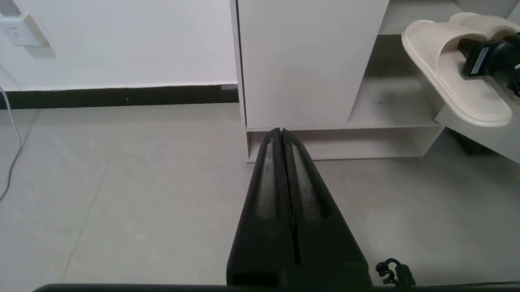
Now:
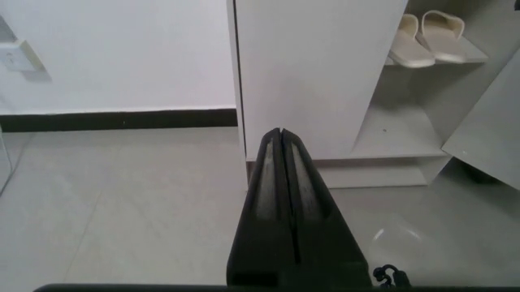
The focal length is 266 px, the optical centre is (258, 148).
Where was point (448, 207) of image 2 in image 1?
[439, 177]
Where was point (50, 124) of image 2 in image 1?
[55, 101]
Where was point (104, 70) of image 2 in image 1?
[107, 45]
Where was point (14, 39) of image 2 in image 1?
[18, 13]
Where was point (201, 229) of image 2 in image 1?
[204, 197]
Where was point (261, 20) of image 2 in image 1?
out of view
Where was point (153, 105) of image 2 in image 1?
[155, 81]
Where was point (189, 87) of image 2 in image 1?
[190, 62]
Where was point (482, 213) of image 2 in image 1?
[471, 182]
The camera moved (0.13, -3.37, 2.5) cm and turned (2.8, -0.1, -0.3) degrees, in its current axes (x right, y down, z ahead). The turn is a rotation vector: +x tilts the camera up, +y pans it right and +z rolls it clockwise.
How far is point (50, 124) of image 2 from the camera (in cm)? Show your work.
Match in image 1: (55, 101)
Lens distortion: small
Corrected for the turn = (55, 101) rotated by (-2.8, 0.1, 0.3) degrees = (57, 113)
Shift in y = 113 - 124 = -11 px
Pixels from centre = 113 - 148 = -35 px
Depth = (focal length * move down - pixels from centre * move ahead) / shift = (266 * (-3.37) - (-35) * 2.5) / (-11) = (-896.42 - (-87.5)) / (-11) = -808.92 / (-11) = 73.5 cm
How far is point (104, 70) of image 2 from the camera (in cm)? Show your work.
Match in image 1: (107, 45)
Lens distortion: small
Corrected for the turn = (107, 45) rotated by (-2.8, 0.1, 0.3) degrees = (111, 59)
Shift in y = 59 - 70 = -11 px
Pixels from centre = 59 - 148 = -89 px
Depth = (focal length * move down - pixels from centre * move ahead) / shift = (266 * (-3.37) - (-89) * 2.5) / (-11) = (-896.42 - (-222.5)) / (-11) = -673.92 / (-11) = 61.3 cm
